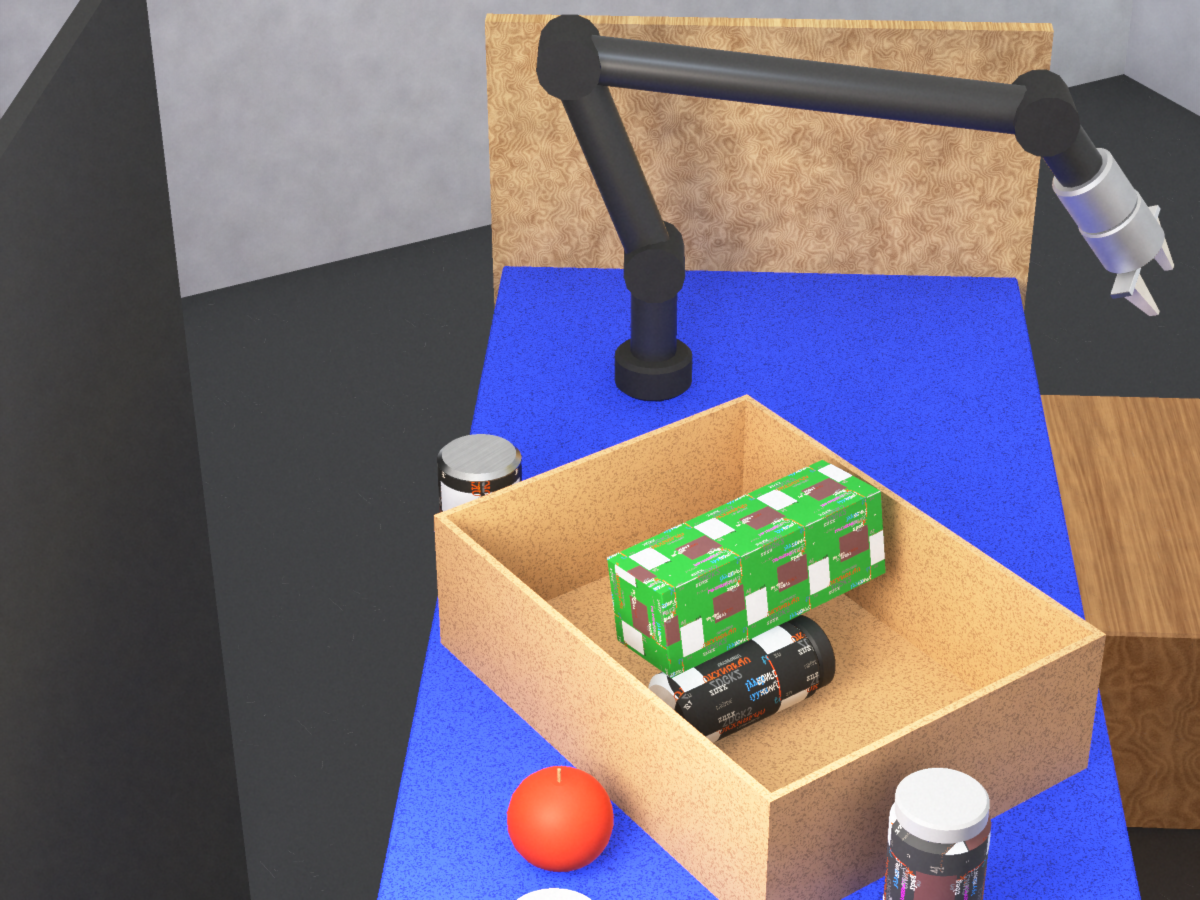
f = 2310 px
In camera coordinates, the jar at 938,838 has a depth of 4.8 feet.
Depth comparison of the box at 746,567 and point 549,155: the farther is point 549,155.
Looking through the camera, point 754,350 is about 7.2 feet away.
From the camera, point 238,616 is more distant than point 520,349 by 4.0 feet.
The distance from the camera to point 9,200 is 5.9 feet.
